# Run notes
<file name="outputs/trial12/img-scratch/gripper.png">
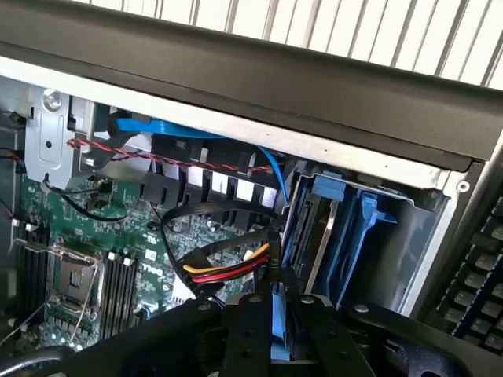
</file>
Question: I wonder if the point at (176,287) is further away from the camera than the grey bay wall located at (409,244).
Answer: Yes.

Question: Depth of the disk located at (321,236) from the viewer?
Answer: 174mm.

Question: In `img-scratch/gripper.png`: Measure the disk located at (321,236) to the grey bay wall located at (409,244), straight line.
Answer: 56mm.

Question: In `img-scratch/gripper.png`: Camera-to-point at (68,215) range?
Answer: 379mm.

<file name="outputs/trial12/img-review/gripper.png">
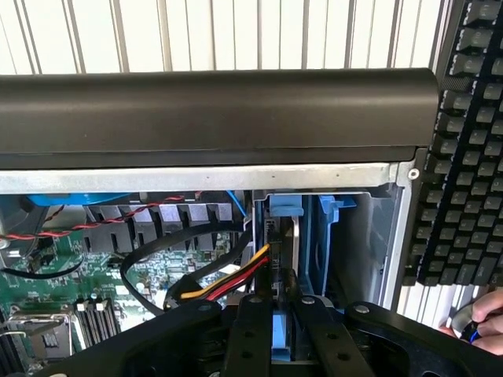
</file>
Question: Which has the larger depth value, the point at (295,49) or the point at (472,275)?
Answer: The point at (472,275).

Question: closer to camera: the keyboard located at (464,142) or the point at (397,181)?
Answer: The point at (397,181).

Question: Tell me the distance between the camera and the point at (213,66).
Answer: 278mm.

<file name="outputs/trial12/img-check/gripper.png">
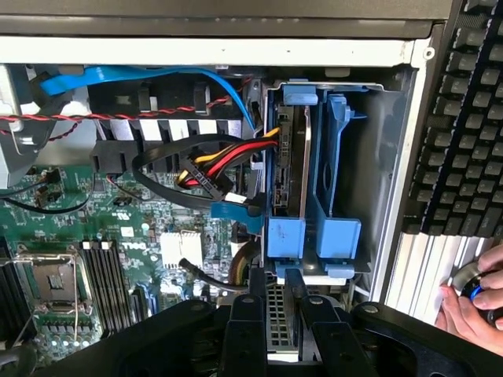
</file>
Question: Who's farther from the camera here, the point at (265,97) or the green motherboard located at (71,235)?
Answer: The green motherboard located at (71,235).

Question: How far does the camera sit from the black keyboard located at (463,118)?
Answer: 287mm.

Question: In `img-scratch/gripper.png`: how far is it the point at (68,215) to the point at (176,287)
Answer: 164mm.

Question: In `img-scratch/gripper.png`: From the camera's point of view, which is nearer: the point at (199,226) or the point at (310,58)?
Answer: The point at (310,58).

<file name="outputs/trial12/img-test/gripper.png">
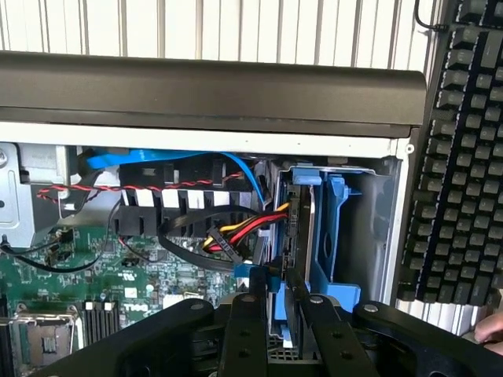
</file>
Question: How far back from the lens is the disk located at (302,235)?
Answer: 197mm.

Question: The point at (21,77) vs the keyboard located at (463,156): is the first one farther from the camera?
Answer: No.

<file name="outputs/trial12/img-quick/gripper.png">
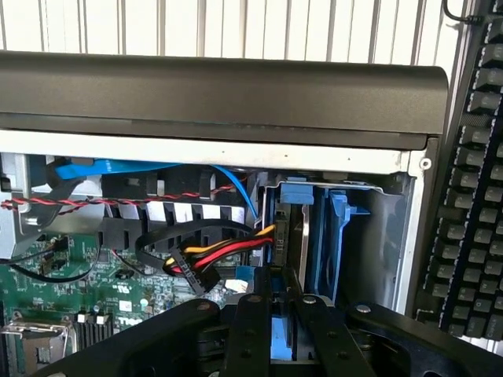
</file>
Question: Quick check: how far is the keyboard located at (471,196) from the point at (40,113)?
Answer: 321mm.

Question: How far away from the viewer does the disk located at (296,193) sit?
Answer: 154mm.

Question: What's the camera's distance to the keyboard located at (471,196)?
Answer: 269mm.

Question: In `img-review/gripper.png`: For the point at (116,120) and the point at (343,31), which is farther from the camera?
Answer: The point at (343,31).

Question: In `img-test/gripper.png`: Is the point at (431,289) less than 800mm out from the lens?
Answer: Yes.

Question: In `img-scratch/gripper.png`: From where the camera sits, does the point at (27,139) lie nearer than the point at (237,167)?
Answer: No.

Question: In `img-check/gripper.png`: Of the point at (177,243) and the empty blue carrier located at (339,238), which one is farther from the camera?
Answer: The point at (177,243).

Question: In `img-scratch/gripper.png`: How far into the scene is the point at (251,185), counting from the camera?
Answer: 231mm.

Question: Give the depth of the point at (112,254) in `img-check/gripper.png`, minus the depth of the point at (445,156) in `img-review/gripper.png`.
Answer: 72mm.

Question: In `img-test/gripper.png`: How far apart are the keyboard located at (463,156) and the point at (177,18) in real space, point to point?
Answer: 325mm.

